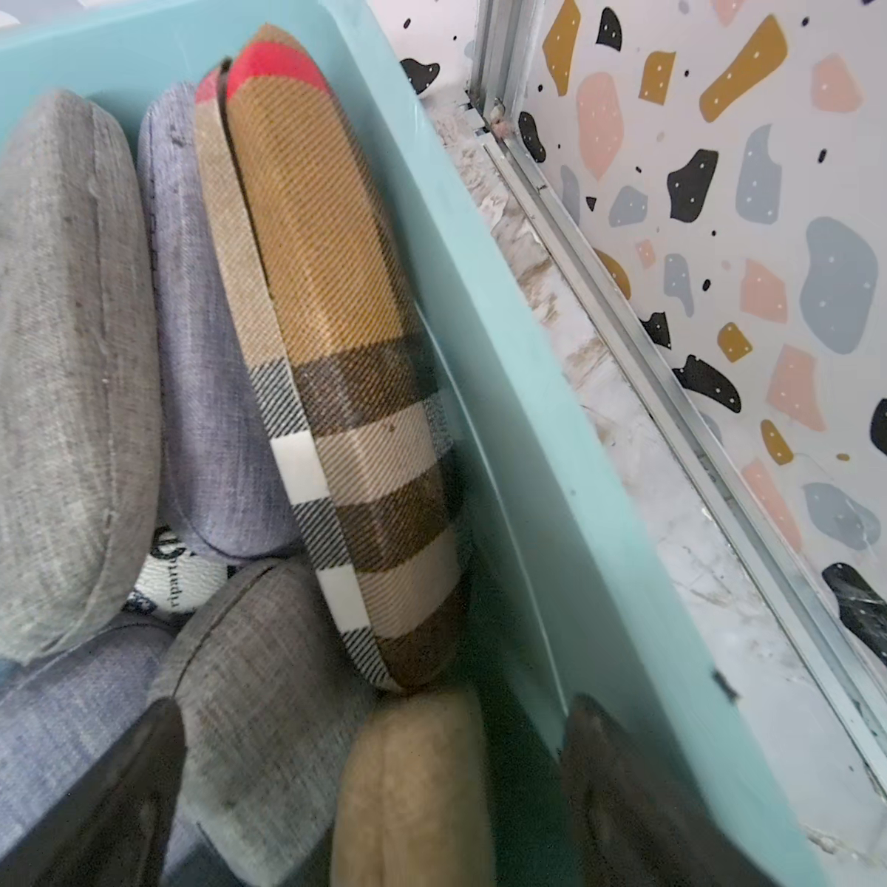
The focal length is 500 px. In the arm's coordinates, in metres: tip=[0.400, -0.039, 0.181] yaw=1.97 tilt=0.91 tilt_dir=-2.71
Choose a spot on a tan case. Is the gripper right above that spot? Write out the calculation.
Tan case: at (413, 784)
Where the gripper would land: (381, 719)
Error right in the picture ≈ 0.007 m
Error up in the picture ≈ -0.011 m
Picture right, in the arm's axes = (cos(yaw), sin(yaw)) = (cos(1.97), sin(1.97)) = (-0.389, 0.921)
Picture up, in the arm's axes = (-sin(yaw), cos(yaw)) = (-0.921, -0.389)
Move = error right * picture right + error up * picture up = 0.007 * (-0.389, 0.921) + (-0.011) * (-0.921, -0.389) = (0.007, 0.011) m
Target = tip + move = (0.400, -0.039) + (0.007, 0.011) = (0.407, -0.028) m
Distance to move = sqrt(0.007^2 + 0.011^2) = 0.013 m
Lined up (within 0.02 m)? 0.013 < 0.02, so yes
